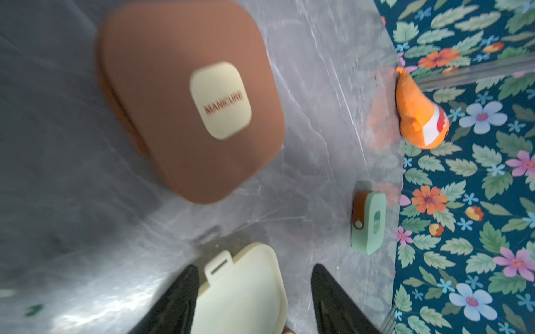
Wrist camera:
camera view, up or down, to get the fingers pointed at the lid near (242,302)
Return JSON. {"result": "down"}
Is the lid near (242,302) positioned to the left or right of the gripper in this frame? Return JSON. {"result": "left"}
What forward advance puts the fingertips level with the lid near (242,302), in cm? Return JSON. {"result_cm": 3.5}
